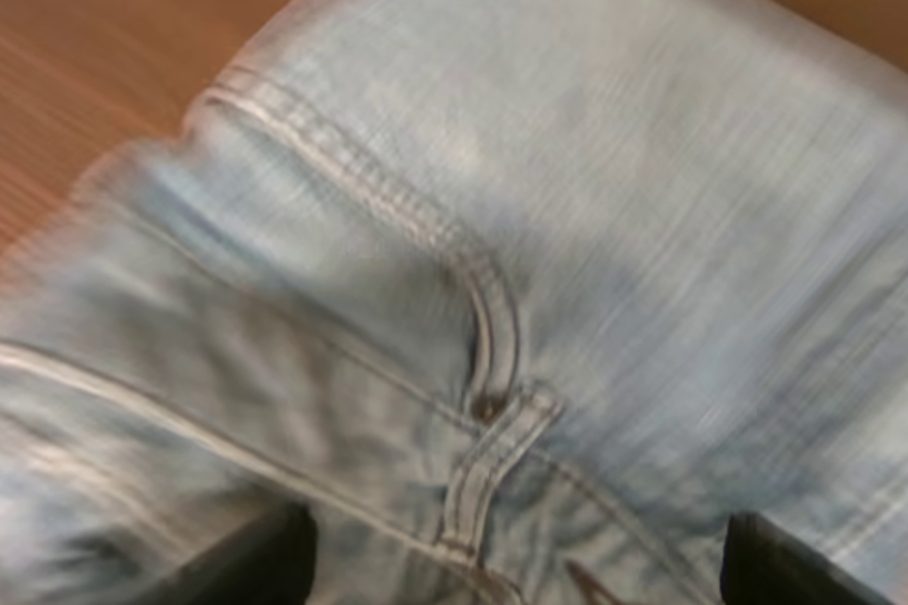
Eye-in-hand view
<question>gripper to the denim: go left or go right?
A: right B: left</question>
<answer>A</answer>
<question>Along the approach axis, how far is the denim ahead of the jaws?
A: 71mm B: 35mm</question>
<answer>A</answer>
